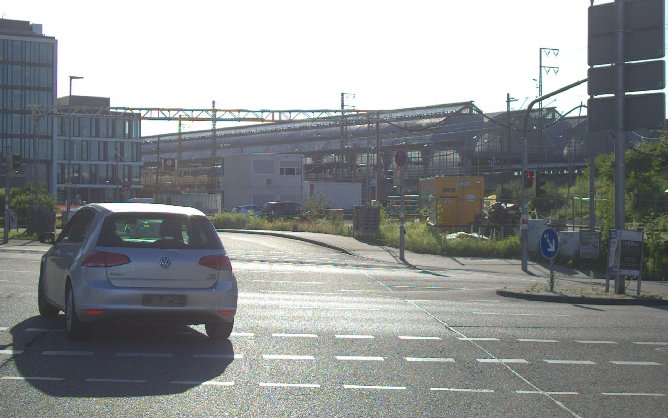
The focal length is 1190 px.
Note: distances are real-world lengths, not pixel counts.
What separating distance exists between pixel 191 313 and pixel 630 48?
46.7ft

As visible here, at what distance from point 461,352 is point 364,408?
385 cm

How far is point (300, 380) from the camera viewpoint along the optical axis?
33.6 feet

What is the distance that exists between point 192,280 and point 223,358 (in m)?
0.84

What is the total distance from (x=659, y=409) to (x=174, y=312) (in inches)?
187

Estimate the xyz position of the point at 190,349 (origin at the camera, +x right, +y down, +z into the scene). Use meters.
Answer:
(-1.42, 1.45, 11.99)

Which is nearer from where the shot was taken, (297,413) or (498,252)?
(297,413)

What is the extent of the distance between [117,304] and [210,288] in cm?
93

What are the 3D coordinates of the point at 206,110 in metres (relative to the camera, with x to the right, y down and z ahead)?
(-5.37, -4.01, 51.13)

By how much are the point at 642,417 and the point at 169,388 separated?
12.0 feet

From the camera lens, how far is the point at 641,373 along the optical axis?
11329 millimetres

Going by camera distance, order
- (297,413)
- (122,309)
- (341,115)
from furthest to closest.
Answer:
(341,115), (122,309), (297,413)

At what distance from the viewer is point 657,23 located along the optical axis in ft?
75.6

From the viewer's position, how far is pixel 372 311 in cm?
1702

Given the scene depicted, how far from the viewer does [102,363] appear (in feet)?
35.7

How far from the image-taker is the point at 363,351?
40.1 feet

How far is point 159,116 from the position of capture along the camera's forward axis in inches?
1986

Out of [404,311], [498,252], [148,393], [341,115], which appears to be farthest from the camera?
[341,115]

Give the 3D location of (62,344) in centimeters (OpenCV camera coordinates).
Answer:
(-274, 141, 1216)

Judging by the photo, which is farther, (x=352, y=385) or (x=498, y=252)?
(x=498, y=252)

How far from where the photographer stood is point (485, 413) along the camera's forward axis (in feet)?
28.5

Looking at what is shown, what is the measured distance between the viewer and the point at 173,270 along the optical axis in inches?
458

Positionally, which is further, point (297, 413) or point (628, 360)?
point (628, 360)
